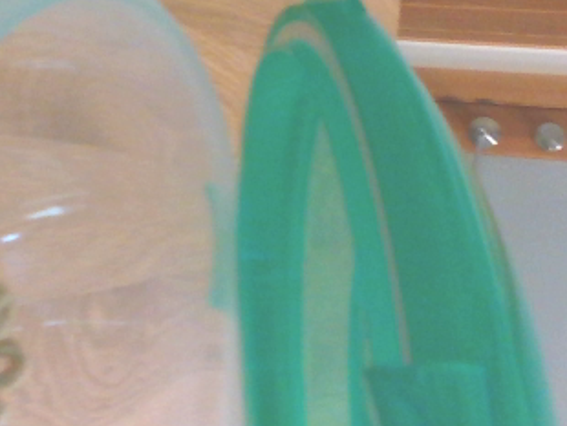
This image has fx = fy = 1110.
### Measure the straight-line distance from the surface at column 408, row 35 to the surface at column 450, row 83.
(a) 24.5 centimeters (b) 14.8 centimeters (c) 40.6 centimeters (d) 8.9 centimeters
a

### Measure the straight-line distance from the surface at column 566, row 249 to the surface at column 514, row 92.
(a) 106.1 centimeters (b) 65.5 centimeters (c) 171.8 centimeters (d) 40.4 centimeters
d

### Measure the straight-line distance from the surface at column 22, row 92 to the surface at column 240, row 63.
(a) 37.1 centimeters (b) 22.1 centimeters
b

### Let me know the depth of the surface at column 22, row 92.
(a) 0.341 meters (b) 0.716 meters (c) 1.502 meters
a

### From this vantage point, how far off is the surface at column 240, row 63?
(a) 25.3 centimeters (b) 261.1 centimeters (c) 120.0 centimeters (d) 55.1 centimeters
d

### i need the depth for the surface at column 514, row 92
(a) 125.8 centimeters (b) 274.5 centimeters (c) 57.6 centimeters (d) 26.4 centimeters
b

